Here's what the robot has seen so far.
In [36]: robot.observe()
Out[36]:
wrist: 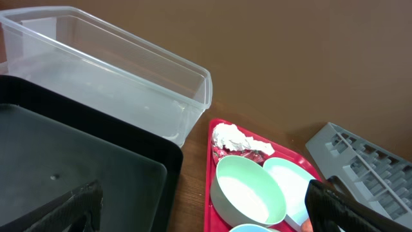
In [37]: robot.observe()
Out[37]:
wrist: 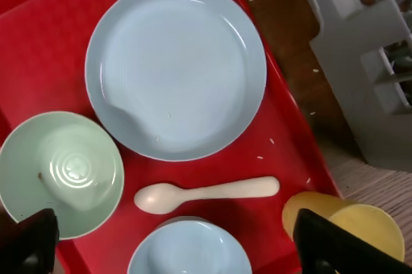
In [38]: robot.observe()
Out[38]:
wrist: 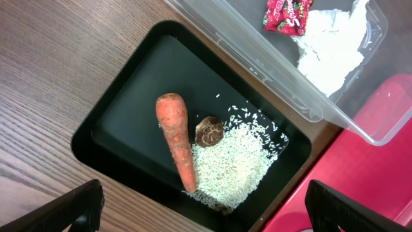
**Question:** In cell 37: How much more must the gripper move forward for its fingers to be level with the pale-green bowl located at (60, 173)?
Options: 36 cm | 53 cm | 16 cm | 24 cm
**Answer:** 16 cm

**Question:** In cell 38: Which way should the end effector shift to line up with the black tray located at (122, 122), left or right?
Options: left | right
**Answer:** left

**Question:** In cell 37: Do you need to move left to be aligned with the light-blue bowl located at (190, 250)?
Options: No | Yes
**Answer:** No

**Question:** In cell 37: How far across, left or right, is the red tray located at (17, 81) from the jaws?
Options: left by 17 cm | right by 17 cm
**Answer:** left by 17 cm

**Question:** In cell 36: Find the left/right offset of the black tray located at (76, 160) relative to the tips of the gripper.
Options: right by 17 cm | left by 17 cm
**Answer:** left by 17 cm

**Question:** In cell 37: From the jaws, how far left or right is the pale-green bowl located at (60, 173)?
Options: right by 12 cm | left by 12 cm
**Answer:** left by 12 cm

